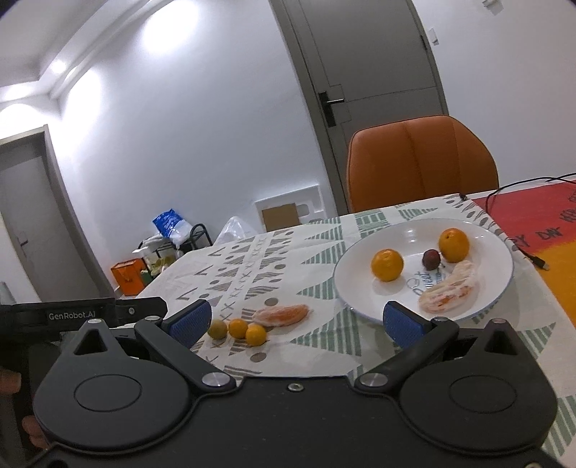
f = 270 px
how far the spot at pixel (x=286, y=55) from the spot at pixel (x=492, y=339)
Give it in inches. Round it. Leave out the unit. 71
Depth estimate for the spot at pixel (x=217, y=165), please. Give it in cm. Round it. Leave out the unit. 180
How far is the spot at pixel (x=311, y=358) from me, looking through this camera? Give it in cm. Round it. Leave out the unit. 24
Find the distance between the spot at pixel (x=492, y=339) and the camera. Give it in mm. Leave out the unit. 67
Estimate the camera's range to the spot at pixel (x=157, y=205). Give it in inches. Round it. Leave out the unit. 79
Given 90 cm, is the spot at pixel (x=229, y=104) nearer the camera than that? no
